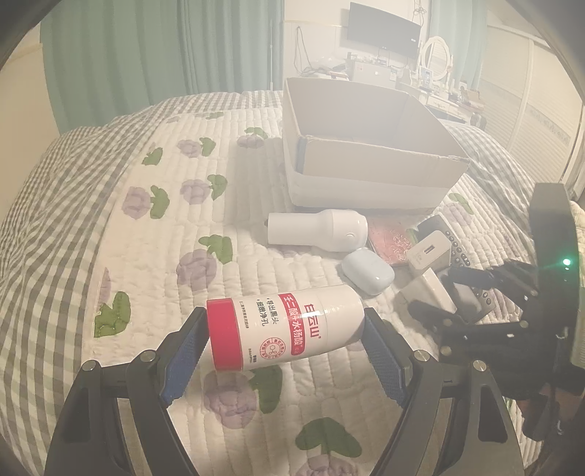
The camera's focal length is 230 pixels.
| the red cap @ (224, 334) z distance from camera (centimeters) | 8.5 |
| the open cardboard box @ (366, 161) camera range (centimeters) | 18.7 |
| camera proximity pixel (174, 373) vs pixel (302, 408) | pixel (174, 373) |
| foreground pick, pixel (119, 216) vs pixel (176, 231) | pixel (119, 216) |
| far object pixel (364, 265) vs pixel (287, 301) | pixel (364, 265) |
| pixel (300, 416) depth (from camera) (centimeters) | 13.1 |
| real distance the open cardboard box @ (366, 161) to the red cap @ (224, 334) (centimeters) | 18.4 |
